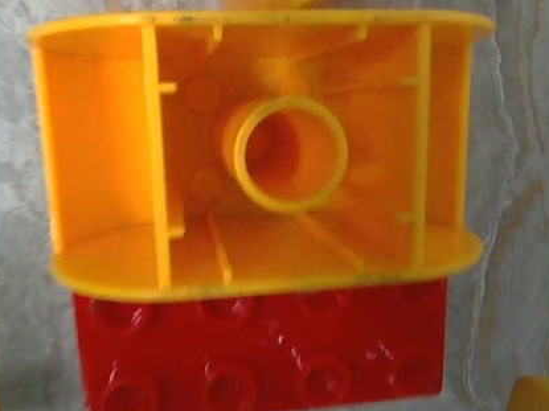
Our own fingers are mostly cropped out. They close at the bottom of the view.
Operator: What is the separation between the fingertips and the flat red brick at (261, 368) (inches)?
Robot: 0.5 inches
